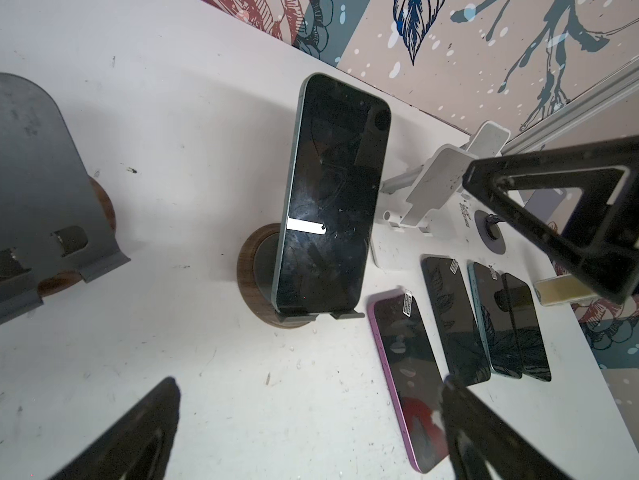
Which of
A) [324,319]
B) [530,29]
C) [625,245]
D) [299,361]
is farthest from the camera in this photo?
[530,29]

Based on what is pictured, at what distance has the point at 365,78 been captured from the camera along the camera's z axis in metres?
0.517

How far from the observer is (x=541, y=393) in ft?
1.343

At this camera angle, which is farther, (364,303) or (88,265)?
(364,303)

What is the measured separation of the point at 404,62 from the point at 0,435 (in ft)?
2.101

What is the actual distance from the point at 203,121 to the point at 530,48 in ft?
2.048

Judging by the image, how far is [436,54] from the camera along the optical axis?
0.506m

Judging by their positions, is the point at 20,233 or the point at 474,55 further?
the point at 474,55

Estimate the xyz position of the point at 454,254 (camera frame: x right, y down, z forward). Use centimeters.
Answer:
(20.7, 2.0, 42.5)

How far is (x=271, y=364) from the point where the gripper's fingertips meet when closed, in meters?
0.136

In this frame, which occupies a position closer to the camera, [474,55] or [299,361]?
[299,361]

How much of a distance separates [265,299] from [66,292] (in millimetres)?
133

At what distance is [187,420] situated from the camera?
0.177 meters

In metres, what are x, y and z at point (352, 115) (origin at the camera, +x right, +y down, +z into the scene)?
(0.022, -0.078, 0.179)

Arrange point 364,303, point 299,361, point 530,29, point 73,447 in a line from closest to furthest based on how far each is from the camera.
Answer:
point 73,447 < point 299,361 < point 364,303 < point 530,29

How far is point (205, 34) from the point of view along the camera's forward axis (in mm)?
315

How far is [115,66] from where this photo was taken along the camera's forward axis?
0.786 ft

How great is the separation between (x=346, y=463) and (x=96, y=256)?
235 mm

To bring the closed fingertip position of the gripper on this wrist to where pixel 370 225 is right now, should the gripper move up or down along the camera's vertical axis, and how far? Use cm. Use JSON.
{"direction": "up", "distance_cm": 6.0}

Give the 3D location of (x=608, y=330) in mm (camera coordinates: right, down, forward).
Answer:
(600, 175, 592)

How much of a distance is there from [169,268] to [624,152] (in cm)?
26.1

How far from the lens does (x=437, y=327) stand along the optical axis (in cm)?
34.3

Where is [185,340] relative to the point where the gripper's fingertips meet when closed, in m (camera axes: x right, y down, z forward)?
(-0.093, 0.019, 0.098)

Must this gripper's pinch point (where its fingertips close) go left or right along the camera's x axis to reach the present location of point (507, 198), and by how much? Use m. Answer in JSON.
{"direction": "right", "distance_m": 0.101}

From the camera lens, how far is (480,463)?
8.1cm

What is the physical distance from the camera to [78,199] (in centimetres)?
14.4

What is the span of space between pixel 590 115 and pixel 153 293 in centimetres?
91.3
